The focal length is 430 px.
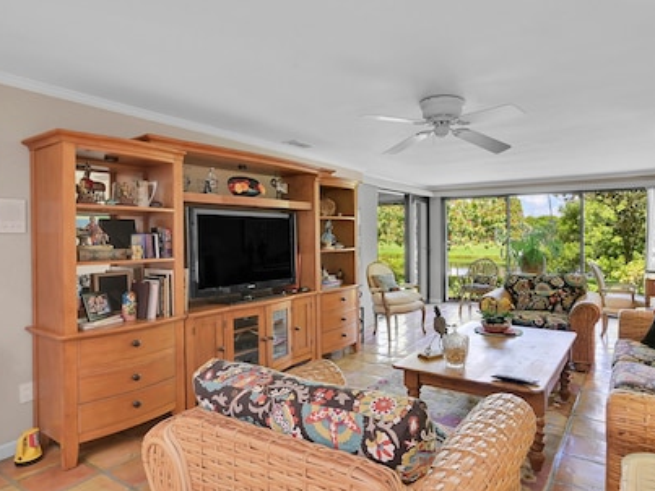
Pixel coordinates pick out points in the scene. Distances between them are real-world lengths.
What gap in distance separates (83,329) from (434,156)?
3808 millimetres

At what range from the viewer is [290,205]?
4109 millimetres

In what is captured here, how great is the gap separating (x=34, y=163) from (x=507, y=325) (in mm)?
3555

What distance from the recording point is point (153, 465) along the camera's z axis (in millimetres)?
1567

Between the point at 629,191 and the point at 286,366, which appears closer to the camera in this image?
the point at 286,366

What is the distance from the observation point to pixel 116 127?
3.29 m

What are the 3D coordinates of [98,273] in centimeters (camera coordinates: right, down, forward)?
(-150, 19, 305)

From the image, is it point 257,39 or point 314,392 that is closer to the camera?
point 314,392

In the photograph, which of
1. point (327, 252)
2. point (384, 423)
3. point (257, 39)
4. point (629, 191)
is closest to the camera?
point (384, 423)

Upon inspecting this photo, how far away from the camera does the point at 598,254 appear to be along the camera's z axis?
6.88 m

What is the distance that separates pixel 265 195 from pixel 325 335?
1.53 m

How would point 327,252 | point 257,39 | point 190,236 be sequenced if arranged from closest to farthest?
point 257,39 < point 190,236 < point 327,252

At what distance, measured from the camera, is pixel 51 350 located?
2695 mm

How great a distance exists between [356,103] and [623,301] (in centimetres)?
498

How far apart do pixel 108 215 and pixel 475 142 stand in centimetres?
257

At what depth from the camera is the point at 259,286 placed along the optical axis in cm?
398

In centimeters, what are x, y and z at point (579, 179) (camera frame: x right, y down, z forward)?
(400, -104, 653)

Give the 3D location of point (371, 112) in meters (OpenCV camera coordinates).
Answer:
(0.35, -1.01, 3.34)

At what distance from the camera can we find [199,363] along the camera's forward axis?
3.32 m

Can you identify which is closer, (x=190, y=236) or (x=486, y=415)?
(x=486, y=415)

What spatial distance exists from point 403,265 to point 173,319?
5255 mm

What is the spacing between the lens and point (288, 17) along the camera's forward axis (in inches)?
76.6

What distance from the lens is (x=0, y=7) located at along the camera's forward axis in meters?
1.98
